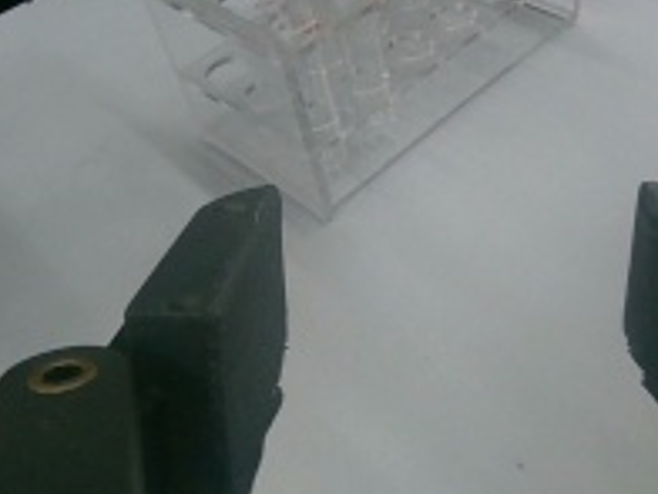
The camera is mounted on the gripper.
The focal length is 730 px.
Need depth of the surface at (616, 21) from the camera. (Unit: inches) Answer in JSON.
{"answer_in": 12.2}
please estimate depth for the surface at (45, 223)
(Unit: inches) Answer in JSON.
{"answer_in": 11.5}
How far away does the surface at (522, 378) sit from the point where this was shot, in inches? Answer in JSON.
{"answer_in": 8.2}
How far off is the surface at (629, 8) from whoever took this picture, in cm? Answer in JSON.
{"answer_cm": 31.6}
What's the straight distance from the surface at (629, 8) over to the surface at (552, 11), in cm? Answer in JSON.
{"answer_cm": 3.6}
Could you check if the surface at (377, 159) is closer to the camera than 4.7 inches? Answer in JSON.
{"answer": false}
